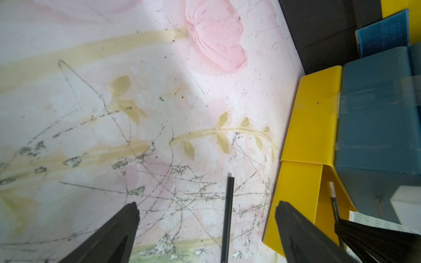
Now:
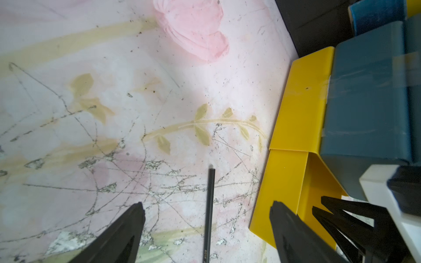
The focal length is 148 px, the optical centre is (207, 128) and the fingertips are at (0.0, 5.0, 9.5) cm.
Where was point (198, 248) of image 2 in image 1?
[216, 259]
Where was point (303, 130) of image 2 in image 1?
[316, 143]
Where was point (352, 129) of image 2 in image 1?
[366, 143]
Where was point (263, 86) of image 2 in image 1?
[276, 98]
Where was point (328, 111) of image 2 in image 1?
[340, 126]
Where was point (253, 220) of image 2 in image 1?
[266, 232]
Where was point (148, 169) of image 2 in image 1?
[174, 174]
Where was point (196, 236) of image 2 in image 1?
[214, 247]
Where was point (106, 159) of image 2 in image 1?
[137, 161]
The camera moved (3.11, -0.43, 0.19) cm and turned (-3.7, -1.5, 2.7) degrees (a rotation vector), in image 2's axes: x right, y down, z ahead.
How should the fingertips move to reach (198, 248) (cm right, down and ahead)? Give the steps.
Match in image 1: (216, 259)
Lens distortion: small
With the camera's turn undone = (216, 259) rotated by (3.7, 1.5, -2.7) degrees = (225, 243)
Shift in x = 225 - 198 = 27 px
Pixels from centre = 225 - 207 = 18 px
Depth = (focal length · move right - pixels from centre · move ahead) / shift = (148 · 3.11 - 18 · 0.19) / 27 = (460.28 - 3.42) / 27 = 456.86 / 27 = 16.9 cm
Right of the camera ≈ -1.0 cm
Down from the camera ≈ 12.9 cm
Offset = (right, down, depth) - fingertips = (-1.0, 12.9, 16.9) - (0.0, 5.0, 9.5) = (-1.0, 7.9, 7.4) cm
Would closing now pinch that exact spot? no
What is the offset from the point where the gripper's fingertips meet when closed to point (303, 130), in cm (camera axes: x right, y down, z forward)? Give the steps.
Match in image 1: (316, 143)
Lens distortion: small
With the camera's turn undone = (316, 143) rotated by (3.7, 1.5, -2.7) degrees = (322, 128)
Shift in x = 322 - 303 = 19 px
Pixels from centre = 322 - 207 = 115 px
Depth = (focal length · move right - pixels from centre · move ahead) / shift = (148 · 3.11 - 115 · 0.19) / 19 = (460.28 - 21.85) / 19 = 438.43 / 19 = 23.1 cm
Right of the camera = (x - centre x) · depth / focal length = (303 - 207) · 23.1 / 148 = 15.0 cm
Down from the camera = (y - centre y) · depth / focal length = (130 - 128) · 23.1 / 148 = 0.3 cm
Offset = (right, down, depth) - fingertips = (15.0, 0.3, 23.1) - (0.0, 5.0, 9.5) = (15.0, -4.7, 13.6) cm
Would closing now pinch that exact spot? no
